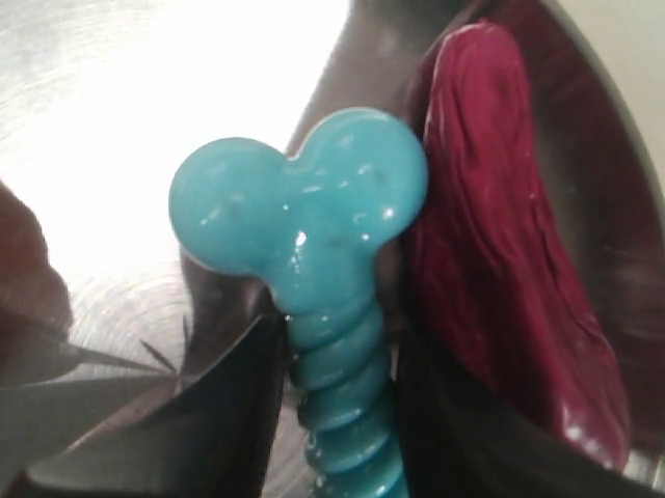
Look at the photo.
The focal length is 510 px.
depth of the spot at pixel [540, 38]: 13.4cm
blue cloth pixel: blue cloth not visible
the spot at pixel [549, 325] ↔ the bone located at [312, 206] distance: 5.6cm
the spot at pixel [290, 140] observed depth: 13.2cm
